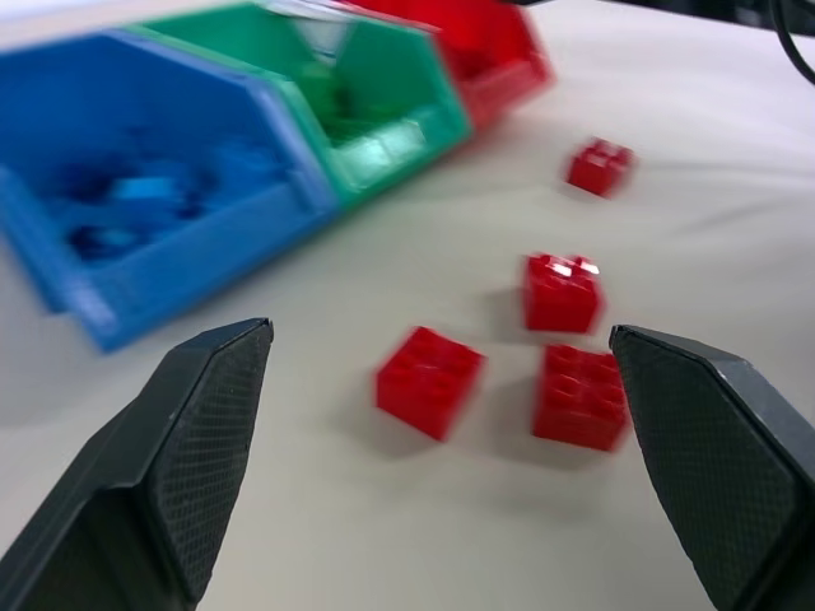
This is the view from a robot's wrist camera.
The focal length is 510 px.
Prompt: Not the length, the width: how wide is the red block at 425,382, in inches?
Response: 1.2 inches

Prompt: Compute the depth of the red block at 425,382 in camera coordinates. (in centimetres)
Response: 17.9 centimetres

